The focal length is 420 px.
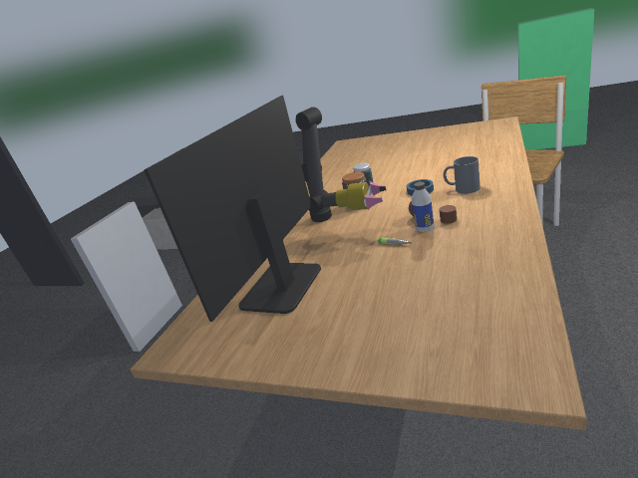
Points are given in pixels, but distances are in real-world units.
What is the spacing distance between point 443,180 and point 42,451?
2.048 m

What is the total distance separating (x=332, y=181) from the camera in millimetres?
1827

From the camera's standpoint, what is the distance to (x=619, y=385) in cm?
151.6

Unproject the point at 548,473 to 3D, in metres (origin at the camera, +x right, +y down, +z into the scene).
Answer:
(0.709, 0.724, 1.311)

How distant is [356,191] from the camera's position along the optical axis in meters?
1.275

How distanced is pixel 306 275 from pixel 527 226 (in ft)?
2.038

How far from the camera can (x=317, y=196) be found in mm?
1340

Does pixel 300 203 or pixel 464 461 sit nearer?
pixel 300 203

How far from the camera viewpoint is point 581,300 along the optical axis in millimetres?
1930

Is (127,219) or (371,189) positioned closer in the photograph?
(371,189)

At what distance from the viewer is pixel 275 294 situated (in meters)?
1.131

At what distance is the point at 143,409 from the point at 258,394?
55.6 centimetres

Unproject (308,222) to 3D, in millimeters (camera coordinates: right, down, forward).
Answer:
(-37, -59, 1512)

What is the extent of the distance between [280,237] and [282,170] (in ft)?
0.646

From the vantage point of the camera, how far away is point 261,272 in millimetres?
1273

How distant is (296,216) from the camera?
1.248 metres

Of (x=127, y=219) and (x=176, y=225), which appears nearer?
(x=176, y=225)
